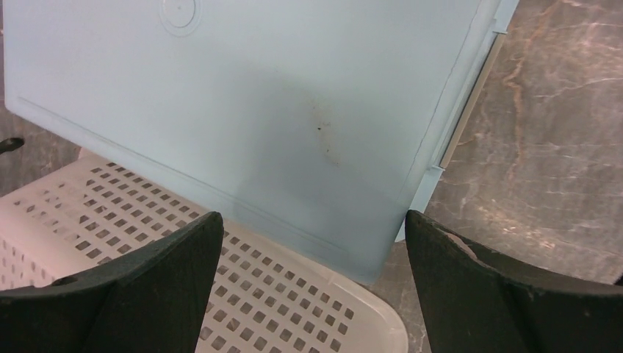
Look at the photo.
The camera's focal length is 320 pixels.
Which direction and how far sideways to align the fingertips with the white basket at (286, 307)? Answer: Left by 19 mm
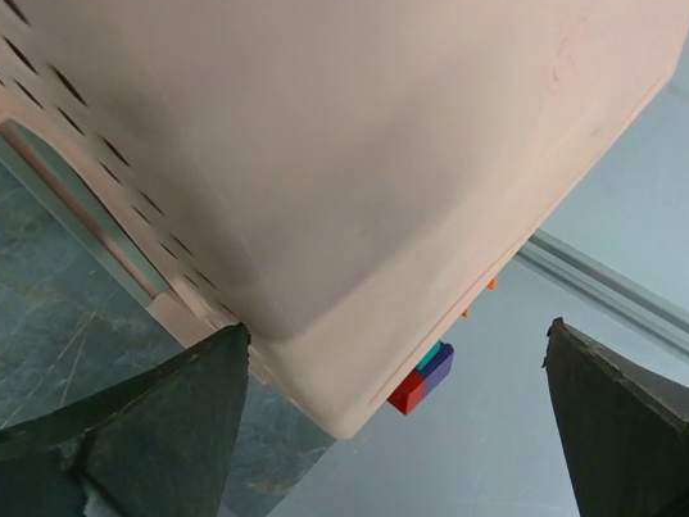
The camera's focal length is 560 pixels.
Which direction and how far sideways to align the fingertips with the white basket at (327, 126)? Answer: Left by 15 mm
